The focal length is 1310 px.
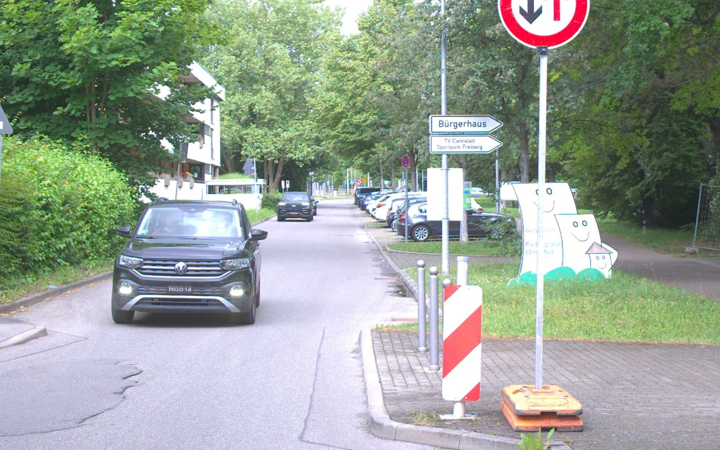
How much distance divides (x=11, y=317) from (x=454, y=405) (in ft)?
28.9

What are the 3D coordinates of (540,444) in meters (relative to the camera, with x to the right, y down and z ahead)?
(1.12, 1.36, 8.16)

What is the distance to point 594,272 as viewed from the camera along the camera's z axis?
2188 centimetres

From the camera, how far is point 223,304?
1621cm

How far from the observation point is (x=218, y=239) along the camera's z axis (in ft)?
55.4

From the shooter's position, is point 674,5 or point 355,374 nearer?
point 355,374

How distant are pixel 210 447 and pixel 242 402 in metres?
1.95

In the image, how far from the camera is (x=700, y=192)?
45614mm

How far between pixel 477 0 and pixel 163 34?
8959 mm

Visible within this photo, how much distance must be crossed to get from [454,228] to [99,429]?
36.4 m

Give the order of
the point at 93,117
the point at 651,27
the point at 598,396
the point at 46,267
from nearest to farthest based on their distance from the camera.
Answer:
the point at 598,396, the point at 46,267, the point at 651,27, the point at 93,117

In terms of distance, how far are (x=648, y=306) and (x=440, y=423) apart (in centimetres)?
1032

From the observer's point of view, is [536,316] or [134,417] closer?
[134,417]

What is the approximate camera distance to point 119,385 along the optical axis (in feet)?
36.7

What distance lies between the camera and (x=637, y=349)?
14296 millimetres

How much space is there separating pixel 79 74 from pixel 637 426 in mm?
24328

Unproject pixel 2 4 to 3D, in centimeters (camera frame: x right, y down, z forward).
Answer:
(-865, -530, 3169)

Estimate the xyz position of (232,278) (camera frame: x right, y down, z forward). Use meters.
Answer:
(-1.57, 0.66, 16.22)

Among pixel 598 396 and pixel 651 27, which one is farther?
pixel 651 27

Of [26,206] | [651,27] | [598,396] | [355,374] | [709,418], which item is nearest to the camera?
[709,418]

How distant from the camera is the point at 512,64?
977 inches

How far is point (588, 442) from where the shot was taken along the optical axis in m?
7.95

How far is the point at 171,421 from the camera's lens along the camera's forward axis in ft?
30.2
